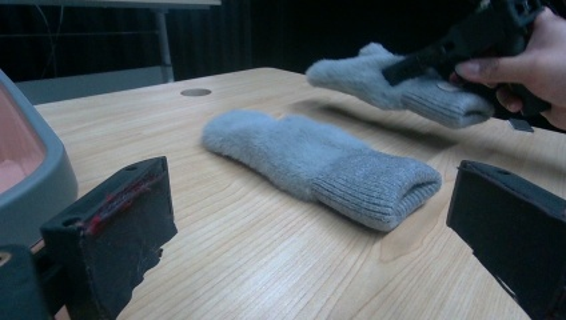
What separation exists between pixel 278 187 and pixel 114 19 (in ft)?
4.27

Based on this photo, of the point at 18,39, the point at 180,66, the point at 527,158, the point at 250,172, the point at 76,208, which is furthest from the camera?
the point at 180,66

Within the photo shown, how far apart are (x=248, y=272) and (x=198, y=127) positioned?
0.750ft

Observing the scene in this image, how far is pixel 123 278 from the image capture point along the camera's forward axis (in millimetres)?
67

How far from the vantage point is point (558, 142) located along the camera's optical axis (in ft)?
1.14

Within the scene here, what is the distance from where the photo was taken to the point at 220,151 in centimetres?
28.2

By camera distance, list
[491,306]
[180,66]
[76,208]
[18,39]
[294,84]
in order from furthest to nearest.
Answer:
[180,66] → [18,39] → [294,84] → [491,306] → [76,208]

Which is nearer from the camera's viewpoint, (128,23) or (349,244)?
(349,244)

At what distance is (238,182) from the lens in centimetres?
24.6

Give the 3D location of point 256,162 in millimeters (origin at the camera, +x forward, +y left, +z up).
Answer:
(247, 22, -1)

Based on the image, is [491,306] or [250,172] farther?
[250,172]

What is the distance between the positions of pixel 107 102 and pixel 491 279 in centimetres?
48.5

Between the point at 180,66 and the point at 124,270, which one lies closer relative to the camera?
the point at 124,270

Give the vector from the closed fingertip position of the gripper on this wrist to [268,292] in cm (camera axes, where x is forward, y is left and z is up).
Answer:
(3.9, 1.7, -6.2)

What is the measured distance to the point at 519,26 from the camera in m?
0.23

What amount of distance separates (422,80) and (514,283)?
27.7cm

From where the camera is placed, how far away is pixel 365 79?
337 millimetres

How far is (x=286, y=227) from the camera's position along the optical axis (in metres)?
0.20

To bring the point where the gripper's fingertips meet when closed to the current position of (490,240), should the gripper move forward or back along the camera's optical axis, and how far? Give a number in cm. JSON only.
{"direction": "back", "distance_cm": 3.6}

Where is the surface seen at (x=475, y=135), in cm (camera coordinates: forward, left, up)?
(35.8, -24.0, 3.1)

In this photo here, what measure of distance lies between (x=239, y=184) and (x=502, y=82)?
0.916 ft

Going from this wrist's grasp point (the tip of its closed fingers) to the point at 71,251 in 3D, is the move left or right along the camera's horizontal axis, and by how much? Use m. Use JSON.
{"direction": "left", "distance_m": 0.050}

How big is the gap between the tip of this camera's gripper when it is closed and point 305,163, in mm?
115

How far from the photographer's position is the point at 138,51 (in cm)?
126.4

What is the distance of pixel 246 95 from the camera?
48.0cm

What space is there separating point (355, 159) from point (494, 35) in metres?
0.17

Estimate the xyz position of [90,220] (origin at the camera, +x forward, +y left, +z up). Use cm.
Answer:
(5.7, 3.8, -1.2)
